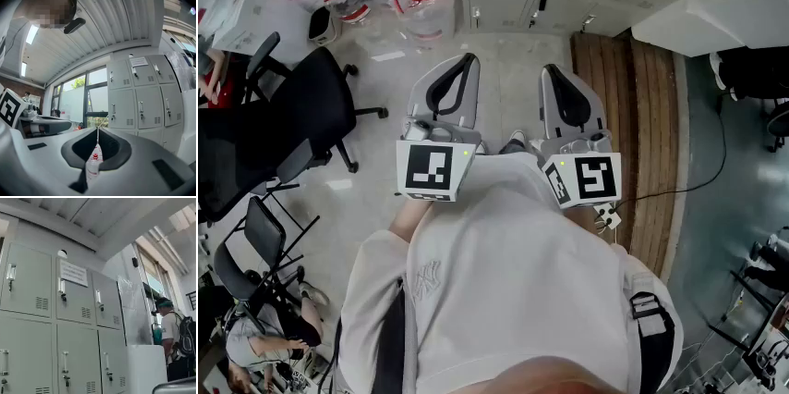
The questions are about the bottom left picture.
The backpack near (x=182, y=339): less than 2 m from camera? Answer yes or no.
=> Yes.
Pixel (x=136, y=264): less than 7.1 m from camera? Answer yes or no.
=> Yes.
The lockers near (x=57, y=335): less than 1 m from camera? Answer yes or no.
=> Yes.
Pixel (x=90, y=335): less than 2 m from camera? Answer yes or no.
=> Yes.
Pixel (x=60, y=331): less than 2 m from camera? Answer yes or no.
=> Yes.
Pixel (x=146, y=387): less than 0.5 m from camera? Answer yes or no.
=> No.
